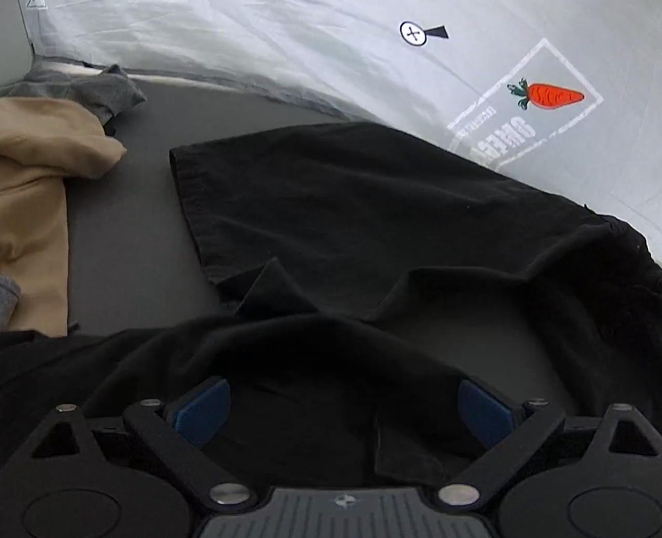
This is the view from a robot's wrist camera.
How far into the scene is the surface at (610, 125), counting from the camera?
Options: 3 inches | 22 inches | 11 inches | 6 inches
11 inches
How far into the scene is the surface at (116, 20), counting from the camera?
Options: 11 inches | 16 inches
16 inches
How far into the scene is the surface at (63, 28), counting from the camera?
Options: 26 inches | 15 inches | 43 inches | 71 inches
15 inches
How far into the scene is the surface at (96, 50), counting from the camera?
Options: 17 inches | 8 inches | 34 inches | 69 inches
17 inches
